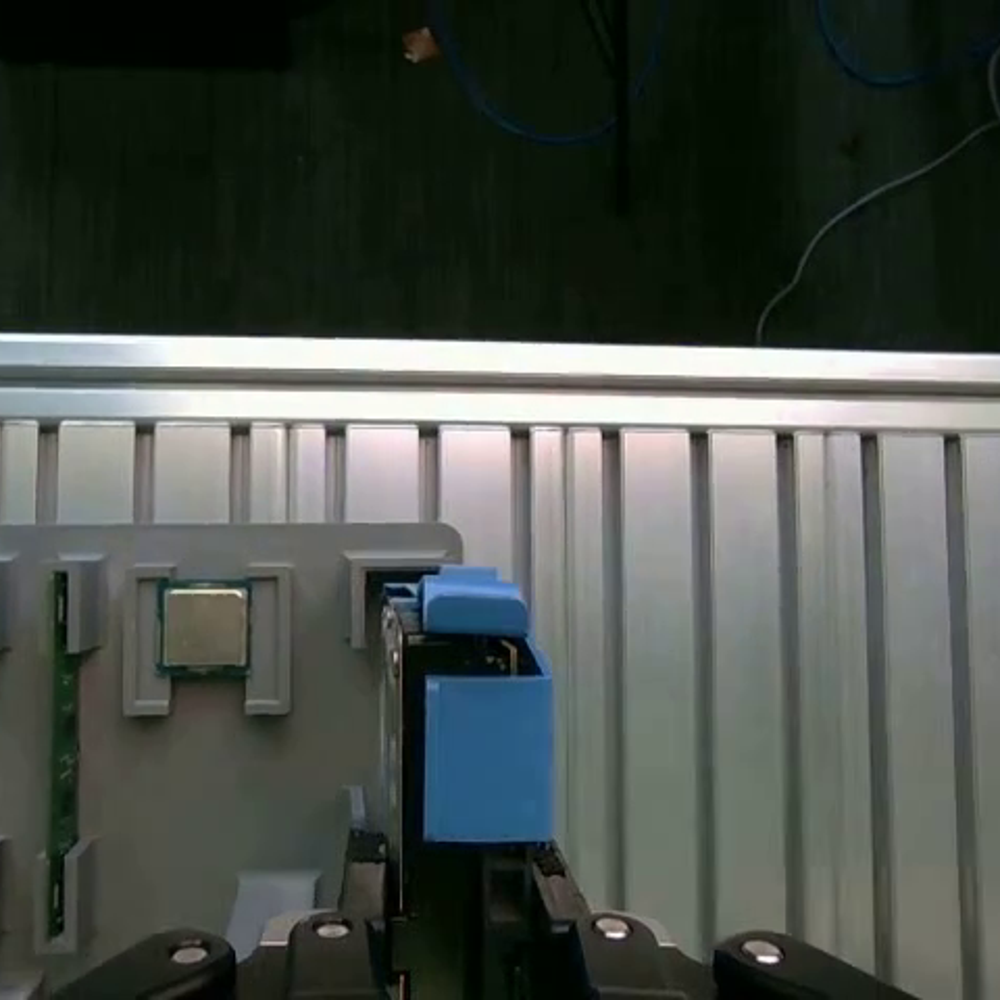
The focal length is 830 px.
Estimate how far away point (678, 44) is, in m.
1.23
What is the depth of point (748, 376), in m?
0.36
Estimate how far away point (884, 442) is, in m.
0.37
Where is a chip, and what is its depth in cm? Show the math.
Pixel: (205, 628)
Endpoints: (163, 627), (248, 627)
Apparent span = 248 − 163 = 85 px
True span ≈ 3.3 cm
Distance = focal length × true span ÷ apparent span = 830 × 3.3 ÷ 85 = 32.2 cm
